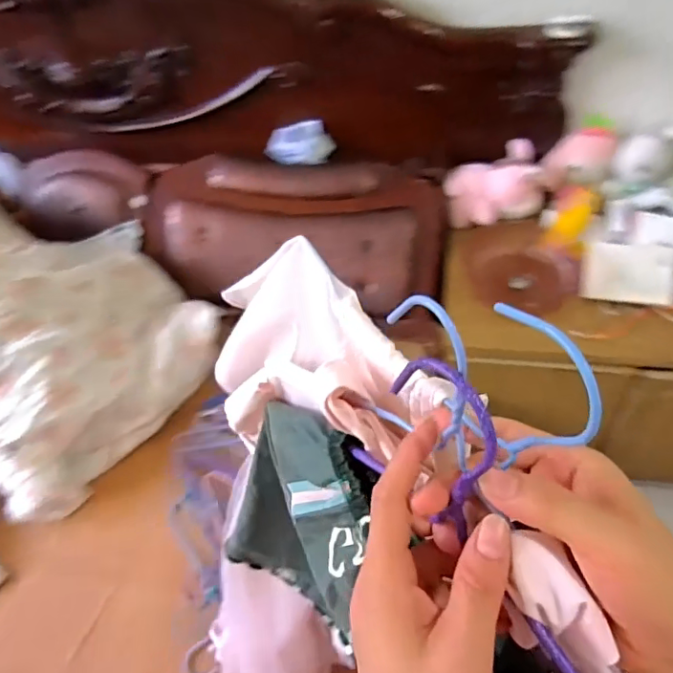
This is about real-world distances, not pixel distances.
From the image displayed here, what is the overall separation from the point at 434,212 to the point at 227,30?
59.6cm

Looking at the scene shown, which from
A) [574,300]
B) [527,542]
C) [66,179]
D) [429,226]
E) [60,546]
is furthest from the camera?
[66,179]

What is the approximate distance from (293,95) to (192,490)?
0.883m

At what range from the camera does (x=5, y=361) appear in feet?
3.271

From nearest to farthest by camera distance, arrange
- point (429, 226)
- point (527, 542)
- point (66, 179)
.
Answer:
point (527, 542)
point (429, 226)
point (66, 179)

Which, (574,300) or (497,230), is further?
(497,230)

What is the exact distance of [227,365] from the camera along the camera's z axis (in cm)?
51.5

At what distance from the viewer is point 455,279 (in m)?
1.159

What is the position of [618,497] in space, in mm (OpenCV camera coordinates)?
(123, 70, 226)

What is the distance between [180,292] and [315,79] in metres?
0.570

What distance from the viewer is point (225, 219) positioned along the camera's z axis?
1.313 m

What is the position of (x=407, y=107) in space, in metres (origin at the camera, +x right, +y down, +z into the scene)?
(0.159, -0.506, 1.178)

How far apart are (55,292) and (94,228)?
0.342m

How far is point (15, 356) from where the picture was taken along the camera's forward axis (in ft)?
3.267

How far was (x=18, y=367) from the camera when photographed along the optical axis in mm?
998

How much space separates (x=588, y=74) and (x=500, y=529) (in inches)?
45.83

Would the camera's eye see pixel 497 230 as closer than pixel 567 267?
No

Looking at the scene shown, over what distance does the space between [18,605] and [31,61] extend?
113.1 cm

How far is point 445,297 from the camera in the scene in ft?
3.784

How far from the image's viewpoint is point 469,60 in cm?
109.8

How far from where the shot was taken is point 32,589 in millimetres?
965

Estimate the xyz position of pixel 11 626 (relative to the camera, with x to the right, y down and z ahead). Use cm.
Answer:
(-54.3, 48.8, 93.1)

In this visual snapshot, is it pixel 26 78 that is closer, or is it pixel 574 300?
pixel 574 300
